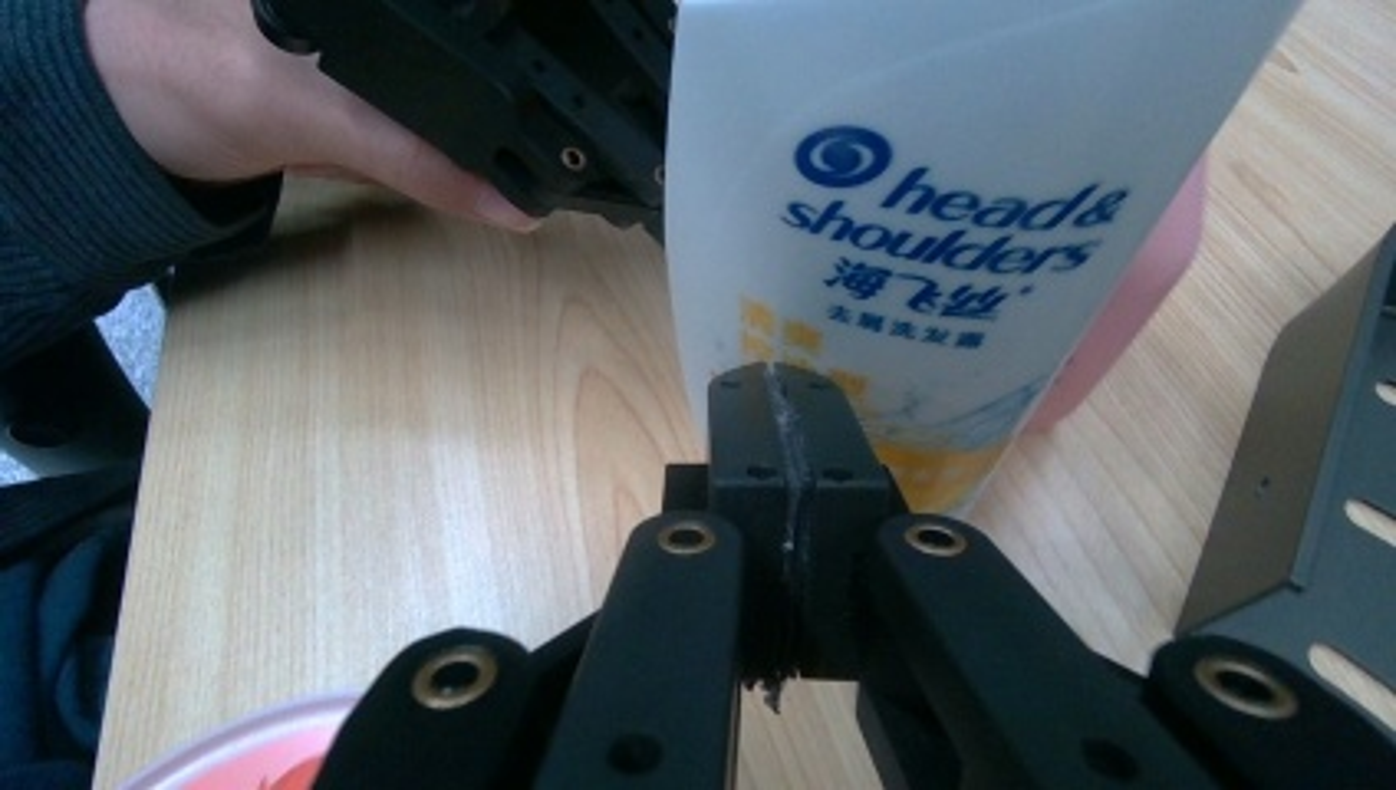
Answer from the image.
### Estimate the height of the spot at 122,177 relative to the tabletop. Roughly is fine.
5cm

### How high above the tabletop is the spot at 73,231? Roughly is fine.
4cm

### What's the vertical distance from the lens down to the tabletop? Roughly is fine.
17cm

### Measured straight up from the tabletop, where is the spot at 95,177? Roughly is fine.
6cm

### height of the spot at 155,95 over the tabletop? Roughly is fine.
7cm

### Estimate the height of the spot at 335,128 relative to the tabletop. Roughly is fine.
7cm

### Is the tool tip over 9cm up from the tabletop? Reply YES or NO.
NO

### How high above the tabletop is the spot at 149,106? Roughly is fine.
7cm

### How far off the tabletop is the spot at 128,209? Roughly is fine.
5cm

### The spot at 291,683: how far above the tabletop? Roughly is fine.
0cm

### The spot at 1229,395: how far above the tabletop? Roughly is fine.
0cm

